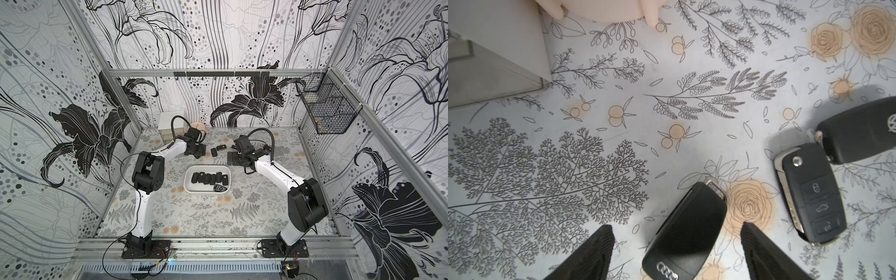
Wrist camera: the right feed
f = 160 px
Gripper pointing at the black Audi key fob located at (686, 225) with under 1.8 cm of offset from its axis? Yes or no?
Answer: Yes.
